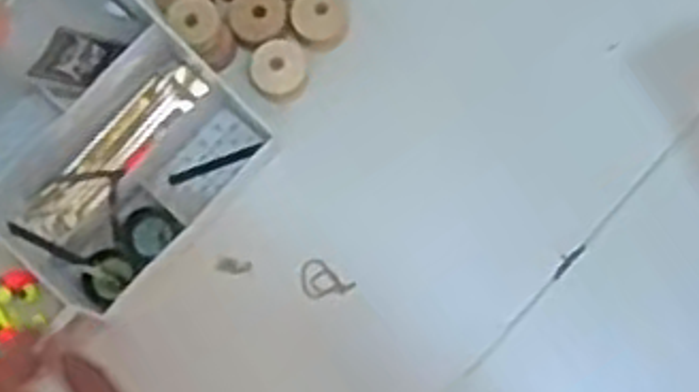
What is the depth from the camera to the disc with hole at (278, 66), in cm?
71.1
